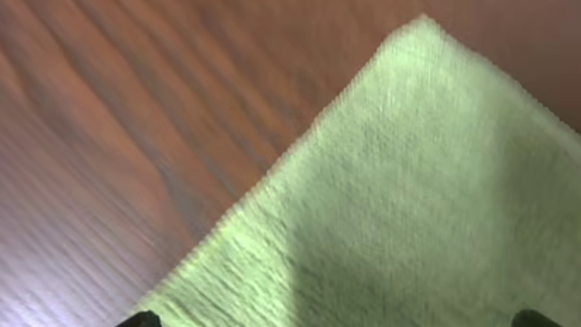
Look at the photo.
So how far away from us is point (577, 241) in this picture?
16.9 cm
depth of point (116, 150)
18.0 cm
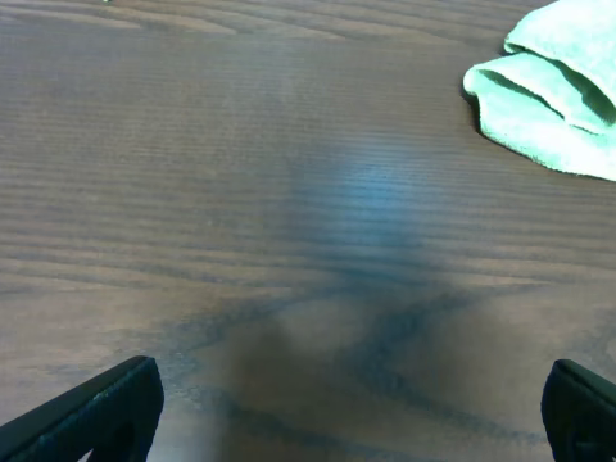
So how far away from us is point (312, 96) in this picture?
25.9 cm
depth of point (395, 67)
27.4 cm
